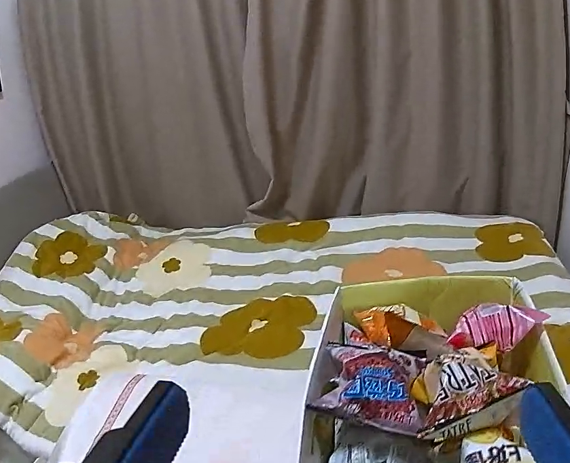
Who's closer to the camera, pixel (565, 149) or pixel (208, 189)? Pretty sure it's pixel (565, 149).
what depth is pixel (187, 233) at Its depth is about 1.66 meters.
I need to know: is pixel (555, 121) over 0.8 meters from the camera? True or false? true
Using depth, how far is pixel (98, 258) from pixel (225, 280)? They're about 0.55 meters apart.
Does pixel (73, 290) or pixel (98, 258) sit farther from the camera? Probably pixel (98, 258).
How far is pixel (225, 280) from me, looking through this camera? 1.27 meters, roughly.
